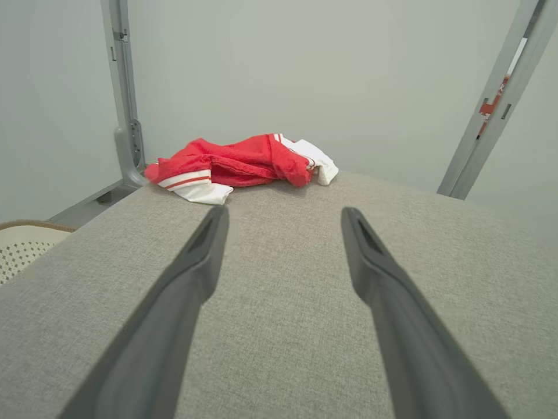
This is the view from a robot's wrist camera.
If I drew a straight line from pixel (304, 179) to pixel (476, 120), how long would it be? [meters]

Straight line: 0.542m.

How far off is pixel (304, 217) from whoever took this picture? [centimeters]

Estimated at 35.0cm.

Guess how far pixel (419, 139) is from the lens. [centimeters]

It's roughly 71.3cm from the lens.

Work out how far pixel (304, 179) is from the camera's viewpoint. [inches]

That's 14.8in.

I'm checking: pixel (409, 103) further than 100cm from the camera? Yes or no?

no

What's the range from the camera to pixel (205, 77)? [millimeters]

Estimated at 803mm.

